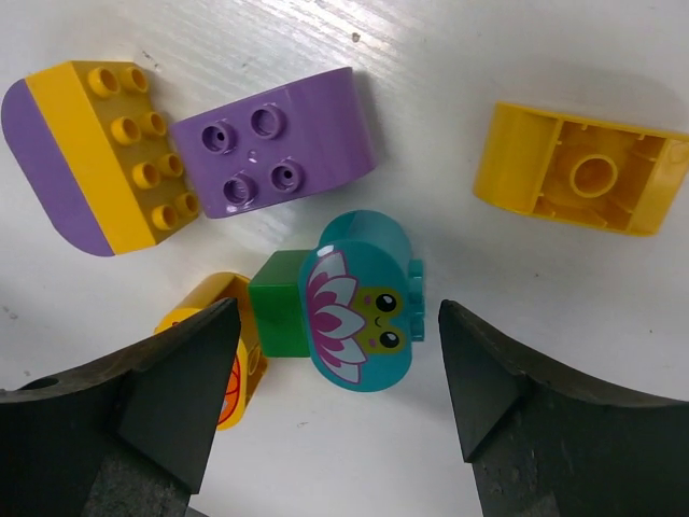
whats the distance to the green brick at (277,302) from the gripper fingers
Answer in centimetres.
2.2 centimetres
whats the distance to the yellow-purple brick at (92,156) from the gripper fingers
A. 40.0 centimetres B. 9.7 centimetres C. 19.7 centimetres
B
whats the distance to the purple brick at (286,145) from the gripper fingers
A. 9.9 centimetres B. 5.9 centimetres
B
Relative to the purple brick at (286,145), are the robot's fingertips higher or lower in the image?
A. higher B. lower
B
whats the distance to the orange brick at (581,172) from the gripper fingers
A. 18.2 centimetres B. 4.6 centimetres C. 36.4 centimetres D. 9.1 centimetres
D
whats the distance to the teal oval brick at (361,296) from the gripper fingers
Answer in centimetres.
1.1 centimetres
